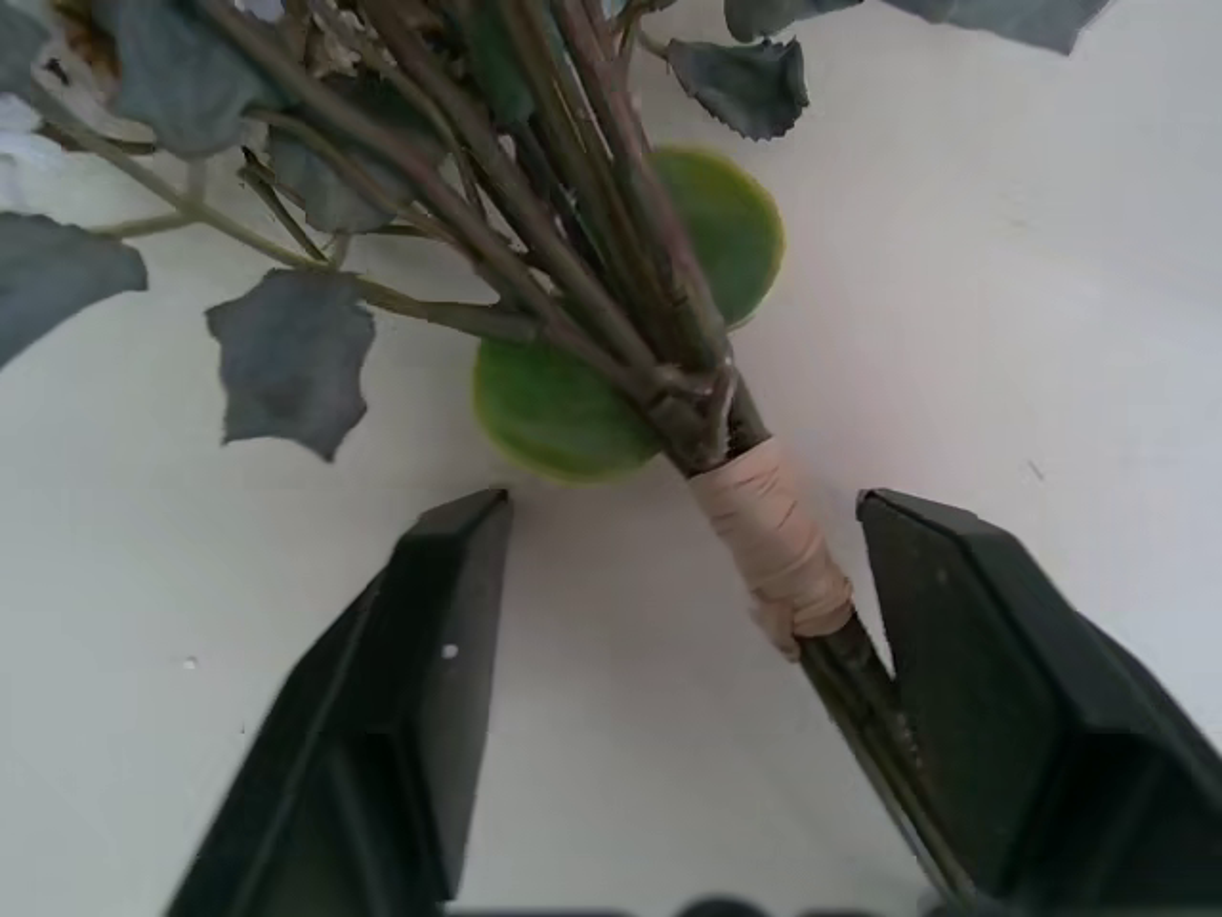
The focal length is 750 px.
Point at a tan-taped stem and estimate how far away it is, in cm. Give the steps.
Pixel: (762, 533)
Endpoints: (733, 459), (821, 635)
Span in the image = √((821 − 733)² + (635 − 459)²) = 197 px
Physical span ≈ 2.6 cm
Depth = focal length × physical span / span in the image = 750 × 2.6 / 197 = 9.9 cm
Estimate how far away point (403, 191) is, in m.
0.087
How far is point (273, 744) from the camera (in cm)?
6.5
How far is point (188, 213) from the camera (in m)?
0.103
